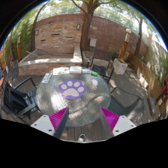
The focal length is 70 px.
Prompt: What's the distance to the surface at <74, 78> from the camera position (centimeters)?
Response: 74.4 centimeters

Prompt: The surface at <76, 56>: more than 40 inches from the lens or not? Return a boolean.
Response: true

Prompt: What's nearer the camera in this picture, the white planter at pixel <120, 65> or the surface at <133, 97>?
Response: the surface at <133, 97>

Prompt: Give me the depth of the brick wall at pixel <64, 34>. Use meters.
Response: 2.368 meters

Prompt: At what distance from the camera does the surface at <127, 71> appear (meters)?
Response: 2.827 meters

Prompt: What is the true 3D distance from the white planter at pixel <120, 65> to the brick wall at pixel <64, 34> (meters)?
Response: 2.894 meters

